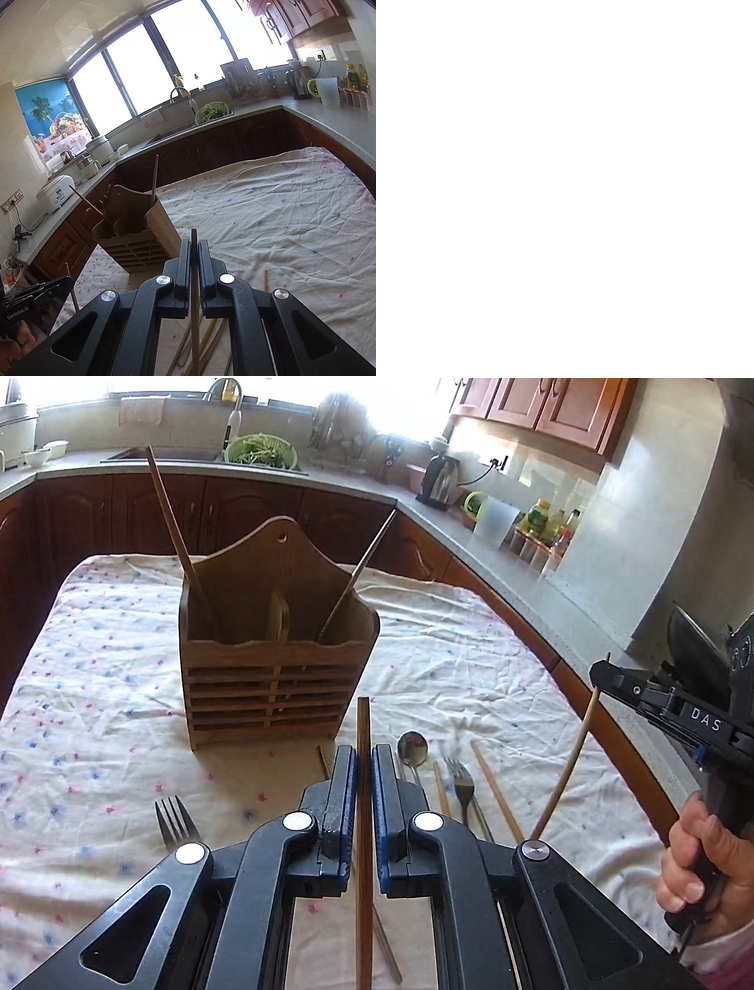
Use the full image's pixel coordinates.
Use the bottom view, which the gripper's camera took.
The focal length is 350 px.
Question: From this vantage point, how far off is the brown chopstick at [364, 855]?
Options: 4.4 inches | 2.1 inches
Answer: 4.4 inches

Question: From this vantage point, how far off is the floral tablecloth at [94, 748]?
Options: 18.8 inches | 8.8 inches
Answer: 8.8 inches

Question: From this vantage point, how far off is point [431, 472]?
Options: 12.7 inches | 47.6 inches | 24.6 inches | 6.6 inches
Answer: 47.6 inches

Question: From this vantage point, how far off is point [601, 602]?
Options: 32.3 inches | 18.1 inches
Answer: 32.3 inches

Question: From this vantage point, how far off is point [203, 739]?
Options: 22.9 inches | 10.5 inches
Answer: 10.5 inches

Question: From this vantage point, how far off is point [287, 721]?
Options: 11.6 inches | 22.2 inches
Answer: 11.6 inches

